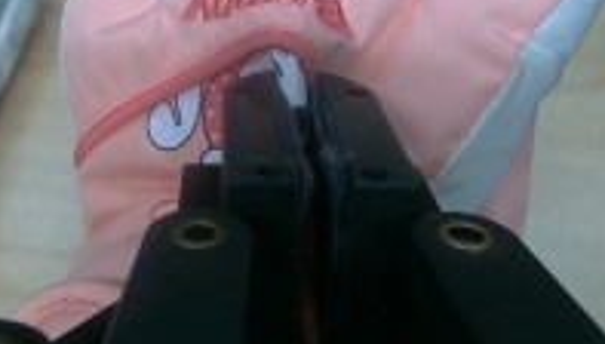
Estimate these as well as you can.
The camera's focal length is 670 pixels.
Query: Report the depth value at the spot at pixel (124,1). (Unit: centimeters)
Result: 13.3 cm
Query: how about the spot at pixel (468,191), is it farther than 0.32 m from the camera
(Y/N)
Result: N
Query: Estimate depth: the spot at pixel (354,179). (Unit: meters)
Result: 0.080 m
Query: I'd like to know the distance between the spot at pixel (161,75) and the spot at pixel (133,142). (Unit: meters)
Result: 0.014 m
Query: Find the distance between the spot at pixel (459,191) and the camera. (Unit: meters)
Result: 0.130 m
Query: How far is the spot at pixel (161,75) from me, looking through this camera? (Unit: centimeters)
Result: 12.7 cm
